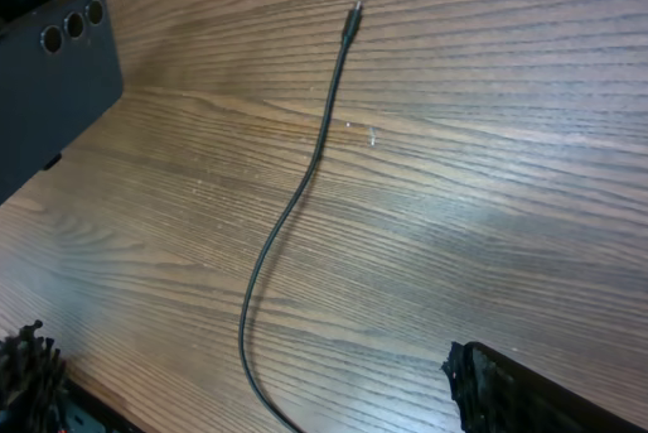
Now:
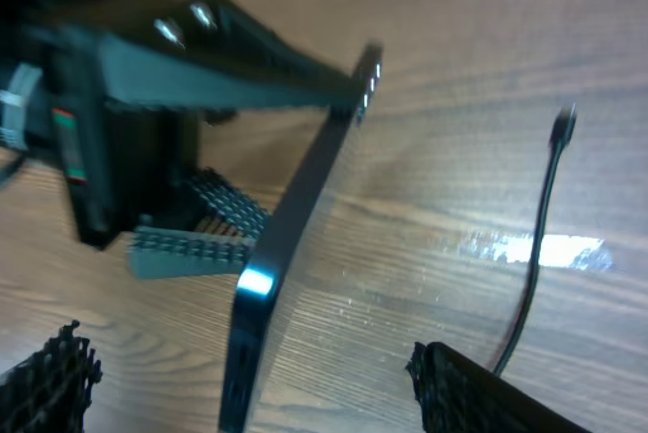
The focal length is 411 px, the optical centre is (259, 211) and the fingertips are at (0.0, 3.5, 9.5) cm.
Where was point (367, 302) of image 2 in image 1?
[211, 182]
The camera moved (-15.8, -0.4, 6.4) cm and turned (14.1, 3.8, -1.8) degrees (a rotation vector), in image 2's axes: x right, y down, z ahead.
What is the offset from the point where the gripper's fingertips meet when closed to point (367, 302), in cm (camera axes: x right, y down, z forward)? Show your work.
Match in image 1: (211, 182)
Lens distortion: small
Corrected for the turn = (211, 182) rotated by (-14.1, -3.8, 1.8) degrees = (182, 282)
Disparity in x = 182 - 367 = -185 px
Pixels from centre = 182 - 259 = -77 px
Depth = (focal length * move right - pixels from centre * move ahead) / disparity = (411 * (-15.8) - (-77) * 6.4) / (-185) = (-6493.8 - (-492.8)) / (-185) = -6001 / (-185) = 32.4 cm
Right of the camera = (x - centre x) * depth / focal length = (367 - 259) * 32.4 / 411 = 8.5 cm
Down from the camera = (y - centre y) * depth / focal length = (302 - 211) * 32.4 / 411 = 7.2 cm
Offset = (right, down, depth) - fingertips = (8.5, 7.2, 32.4) - (0.0, 3.5, 9.5) = (8.5, 3.7, 22.9) cm
Is that point where the fingertips would close? no
